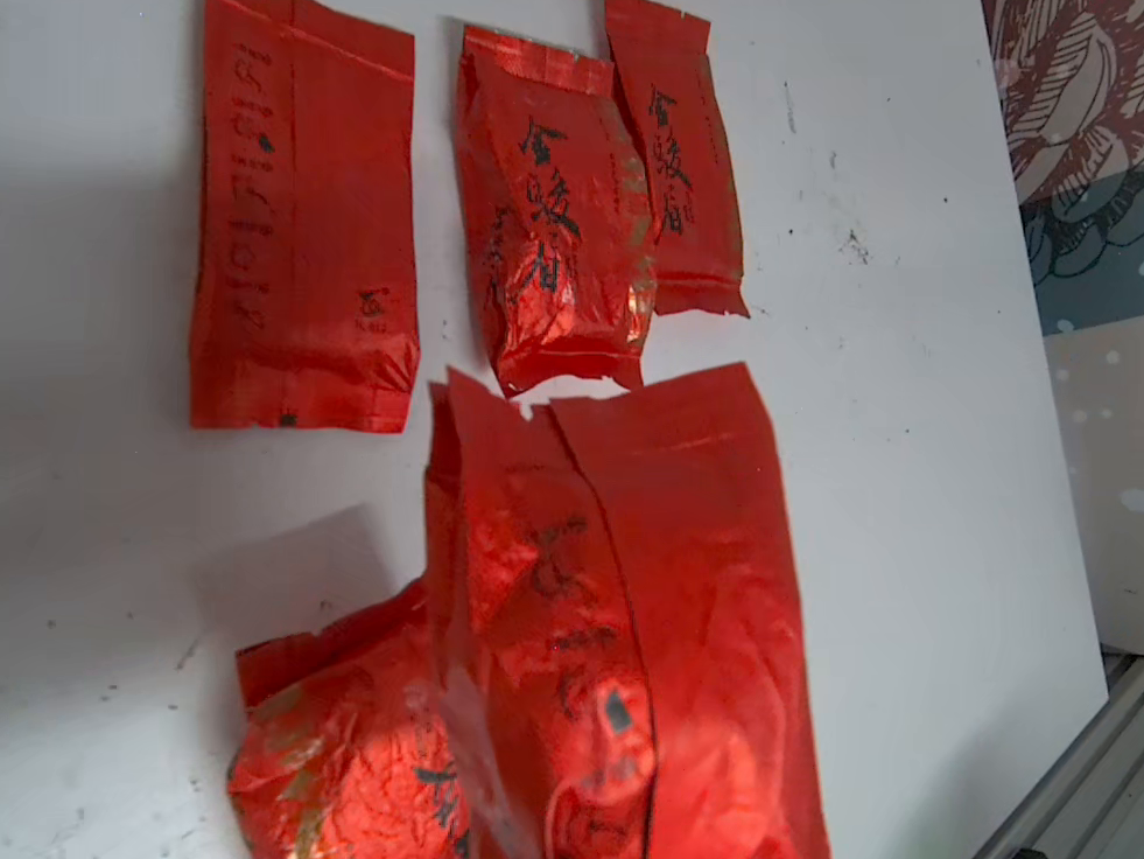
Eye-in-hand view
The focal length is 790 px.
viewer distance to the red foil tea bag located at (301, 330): 18.9 cm
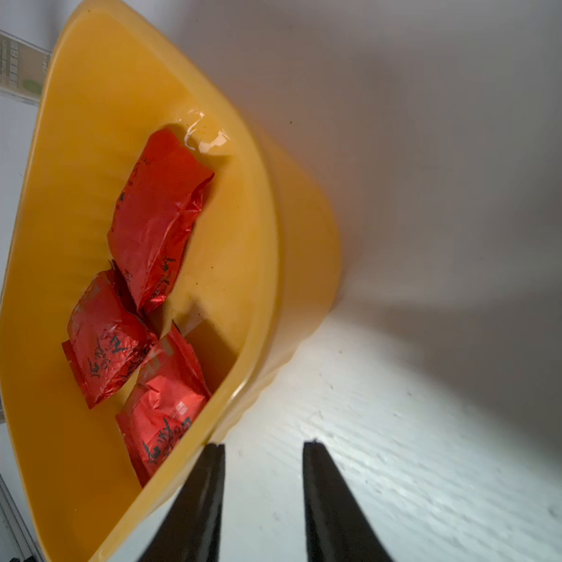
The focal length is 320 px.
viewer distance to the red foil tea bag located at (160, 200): 16.3 cm
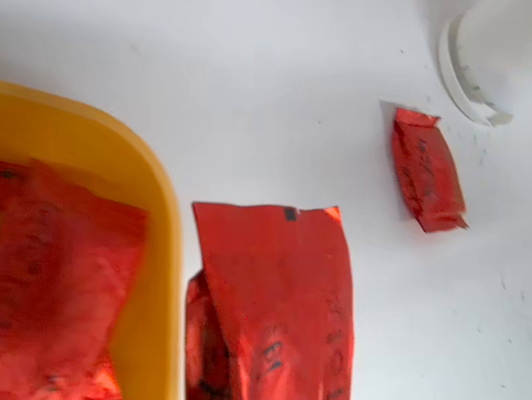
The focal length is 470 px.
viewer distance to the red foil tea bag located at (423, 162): 38.7 cm
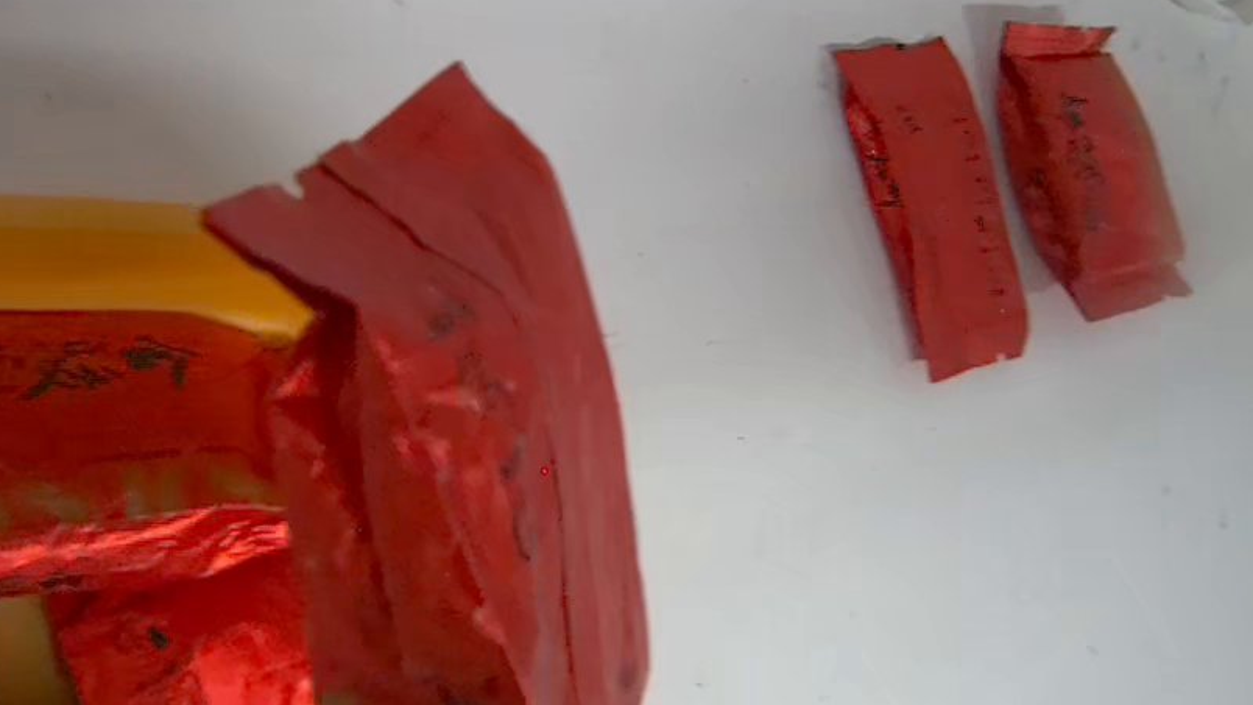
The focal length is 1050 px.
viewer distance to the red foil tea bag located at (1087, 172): 36.8 cm
